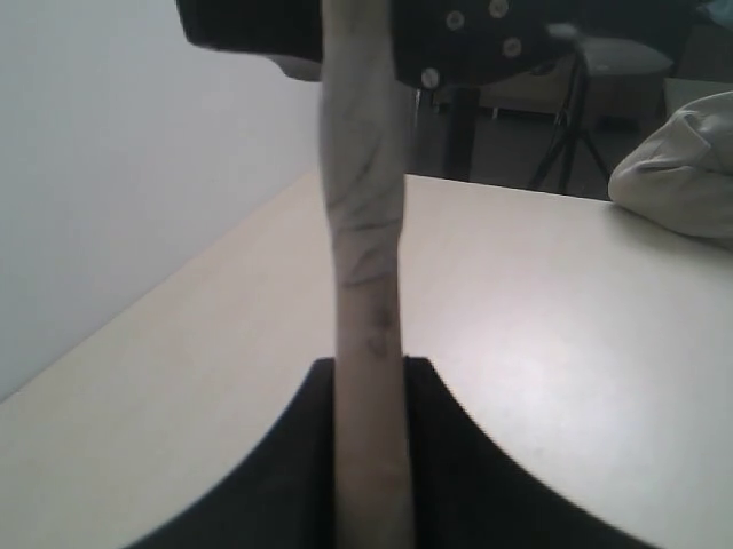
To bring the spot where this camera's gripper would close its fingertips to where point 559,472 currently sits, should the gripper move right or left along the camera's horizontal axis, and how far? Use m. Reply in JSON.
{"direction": "right", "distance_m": 0.141}

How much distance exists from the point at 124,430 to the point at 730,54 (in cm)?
335.3

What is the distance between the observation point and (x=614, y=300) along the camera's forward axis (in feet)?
2.079

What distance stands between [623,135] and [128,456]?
3372 mm

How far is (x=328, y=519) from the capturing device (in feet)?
0.269

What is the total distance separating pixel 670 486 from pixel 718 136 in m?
0.527

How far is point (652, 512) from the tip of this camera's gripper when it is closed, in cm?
36.1

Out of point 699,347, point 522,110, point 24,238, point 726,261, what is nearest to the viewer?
point 24,238

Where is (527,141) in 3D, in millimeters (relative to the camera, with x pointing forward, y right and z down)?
(3296, 949, -629)

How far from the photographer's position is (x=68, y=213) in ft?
1.580

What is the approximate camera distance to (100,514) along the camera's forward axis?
37.6 centimetres

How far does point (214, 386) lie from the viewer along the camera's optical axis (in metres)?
0.489

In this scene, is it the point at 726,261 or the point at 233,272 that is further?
the point at 726,261

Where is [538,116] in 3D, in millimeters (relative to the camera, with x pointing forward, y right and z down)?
(3532, 1087, -831)

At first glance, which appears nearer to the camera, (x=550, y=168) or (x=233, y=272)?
(x=233, y=272)

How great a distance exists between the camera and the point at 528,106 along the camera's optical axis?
11.620 ft

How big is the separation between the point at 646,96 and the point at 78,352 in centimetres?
335.9

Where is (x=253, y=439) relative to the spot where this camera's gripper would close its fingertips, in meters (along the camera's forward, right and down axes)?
(0.317, -0.087, 0.115)

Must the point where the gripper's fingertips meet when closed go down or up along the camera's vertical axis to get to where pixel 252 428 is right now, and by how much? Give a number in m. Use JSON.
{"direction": "down", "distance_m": 0.110}

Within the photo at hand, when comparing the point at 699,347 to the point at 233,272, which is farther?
the point at 233,272

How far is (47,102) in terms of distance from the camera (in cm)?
44.6

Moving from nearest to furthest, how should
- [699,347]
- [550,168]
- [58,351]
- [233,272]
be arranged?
[58,351]
[699,347]
[233,272]
[550,168]

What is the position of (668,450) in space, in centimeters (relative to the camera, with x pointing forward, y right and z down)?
(43.8, 23.4, 15.5)

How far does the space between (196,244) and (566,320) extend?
433mm

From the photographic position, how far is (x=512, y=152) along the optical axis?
310.4 centimetres

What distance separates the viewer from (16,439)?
1.409 feet

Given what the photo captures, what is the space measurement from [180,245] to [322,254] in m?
0.171
